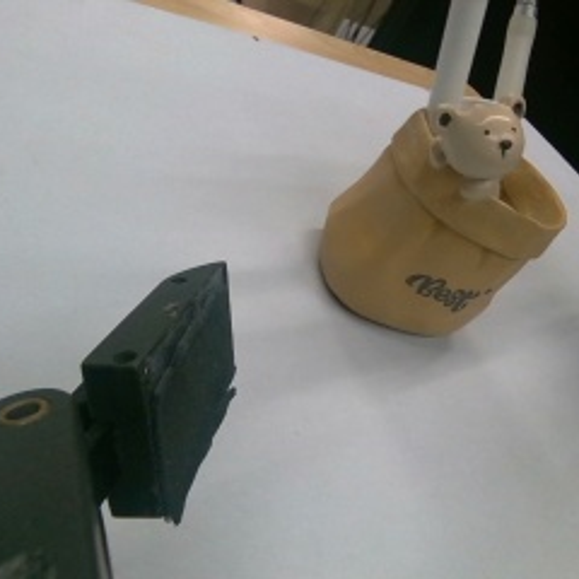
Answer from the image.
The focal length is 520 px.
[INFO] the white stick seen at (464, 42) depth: 0.197 metres.
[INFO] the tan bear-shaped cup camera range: 0.190 metres.
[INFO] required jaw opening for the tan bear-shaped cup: 0.093 metres.
